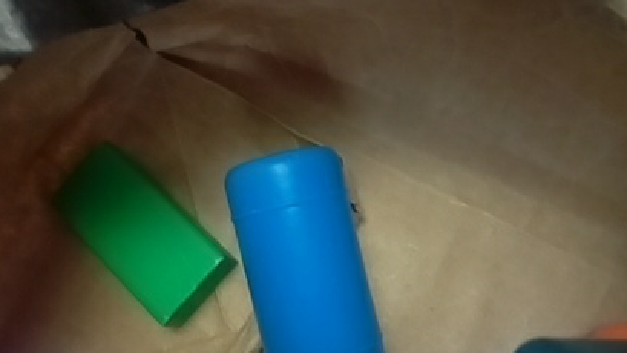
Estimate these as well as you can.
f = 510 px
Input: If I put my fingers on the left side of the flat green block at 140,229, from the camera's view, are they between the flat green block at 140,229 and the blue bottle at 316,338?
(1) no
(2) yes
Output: (1) no
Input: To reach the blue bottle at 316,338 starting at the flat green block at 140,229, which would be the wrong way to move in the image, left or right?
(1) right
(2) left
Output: (2) left
